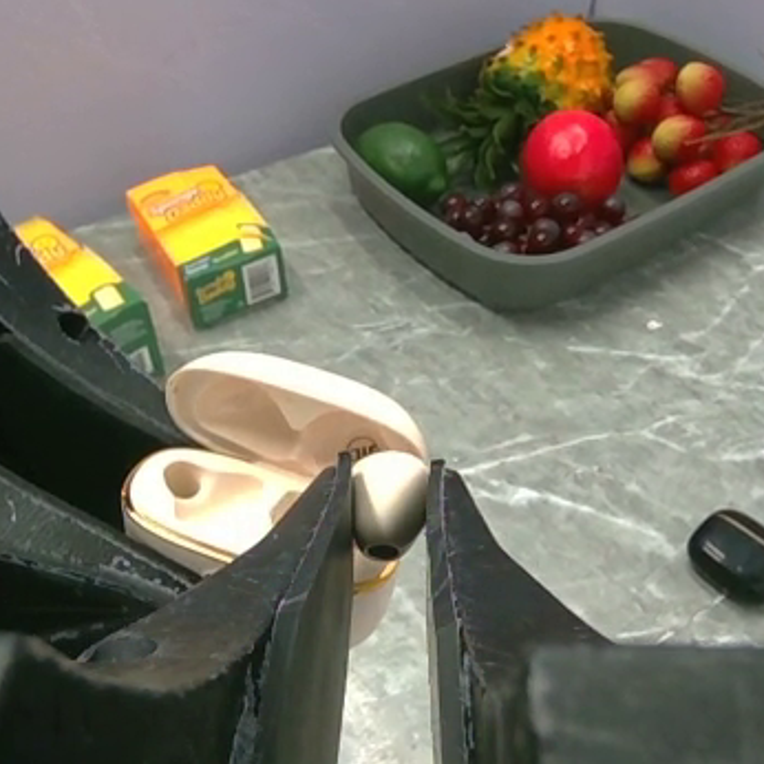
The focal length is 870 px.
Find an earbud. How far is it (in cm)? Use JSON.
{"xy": [391, 478], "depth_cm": 14.3}
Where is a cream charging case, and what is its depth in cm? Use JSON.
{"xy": [274, 420], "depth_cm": 16.8}
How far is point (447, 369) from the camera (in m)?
0.584
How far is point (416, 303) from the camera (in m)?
0.628
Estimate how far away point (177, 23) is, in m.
0.663
